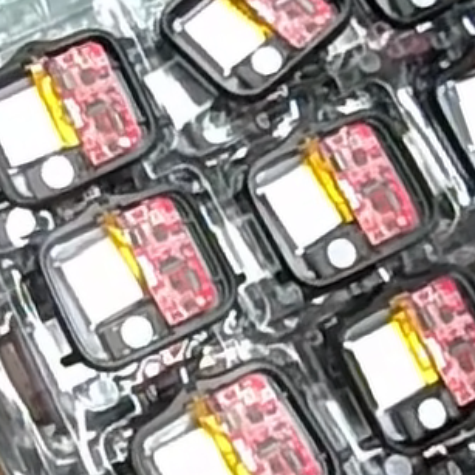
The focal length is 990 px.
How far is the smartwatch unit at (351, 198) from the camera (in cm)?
25.5
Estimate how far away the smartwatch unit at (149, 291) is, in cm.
24.3
